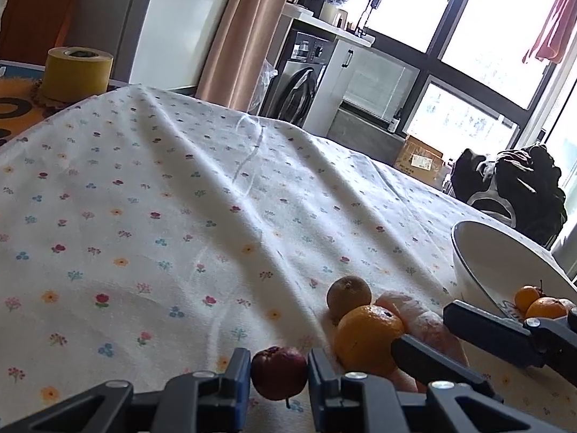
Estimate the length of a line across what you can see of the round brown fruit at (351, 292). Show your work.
Real size ≈ 2.7 cm
Opposite edges: (328, 308), (366, 283)
Apparent size = √((366 − 328)² + (308 − 283)²) = 45 px
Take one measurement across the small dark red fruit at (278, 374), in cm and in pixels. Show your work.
Real size ≈ 2.1 cm
Opposite edges: (274, 401), (283, 347)
Apparent size = √((283 − 274)² + (401 − 347)²) = 55 px
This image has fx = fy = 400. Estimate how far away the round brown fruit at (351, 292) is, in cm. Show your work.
Depth = focal length × real size ÷ apparent size = 400 × 2.7 ÷ 45 = 24.0 cm
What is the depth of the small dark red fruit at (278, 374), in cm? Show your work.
Depth = focal length × real size ÷ apparent size = 400 × 2.1 ÷ 55 = 15.3 cm
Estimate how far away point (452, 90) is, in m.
2.46
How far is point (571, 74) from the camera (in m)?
1.66
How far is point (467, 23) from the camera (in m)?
2.18
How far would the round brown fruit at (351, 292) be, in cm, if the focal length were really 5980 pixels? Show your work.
Depth = focal length × real size ÷ apparent size = 5980 × 2.7 ÷ 45 = 358.8 cm
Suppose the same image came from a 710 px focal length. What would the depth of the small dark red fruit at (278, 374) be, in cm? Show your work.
Depth = focal length × real size ÷ apparent size = 710 × 2.1 ÷ 55 = 27.1 cm
